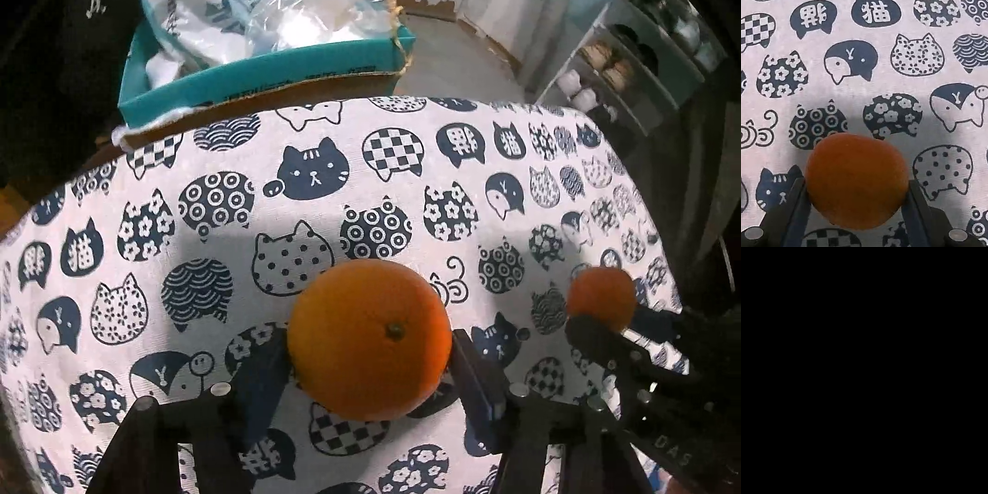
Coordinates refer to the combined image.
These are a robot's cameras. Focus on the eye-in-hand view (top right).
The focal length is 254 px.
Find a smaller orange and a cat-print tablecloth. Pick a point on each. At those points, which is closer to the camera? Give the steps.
Smaller orange: pixel (856, 180), depth ≈ 9.4 cm
Cat-print tablecloth: pixel (948, 55), depth ≈ 18.2 cm
Comparison: 9.4 < 18.2
Closer to the camera: smaller orange
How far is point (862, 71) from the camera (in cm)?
18.3
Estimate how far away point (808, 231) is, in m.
0.15
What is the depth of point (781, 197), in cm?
15.9
